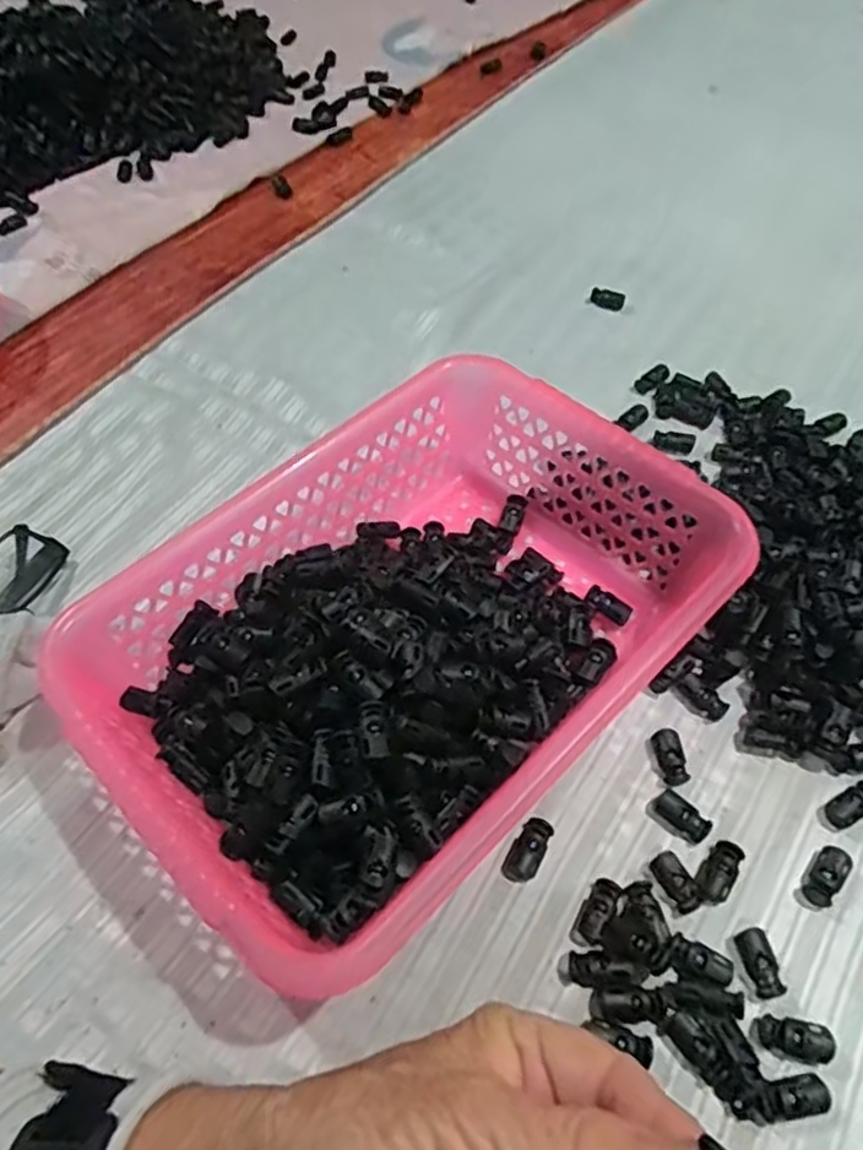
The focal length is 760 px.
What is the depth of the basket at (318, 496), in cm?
38.5
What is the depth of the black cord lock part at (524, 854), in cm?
35.7
